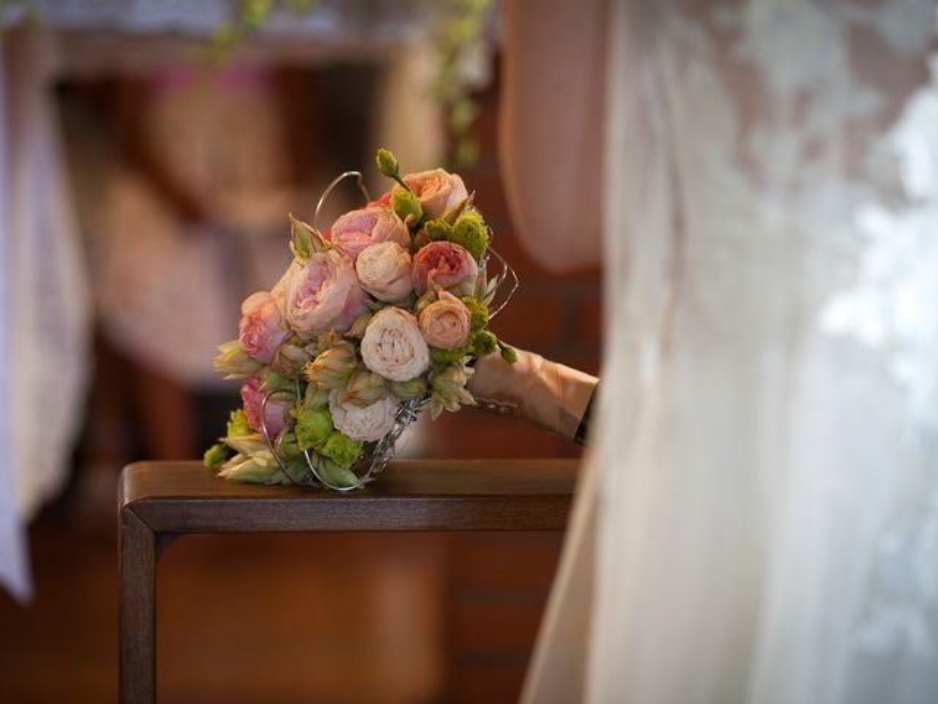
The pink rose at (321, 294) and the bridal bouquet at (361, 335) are 0.04 metres apart.
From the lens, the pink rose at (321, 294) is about 1.53 metres away.
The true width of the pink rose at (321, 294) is 0.06 metres.
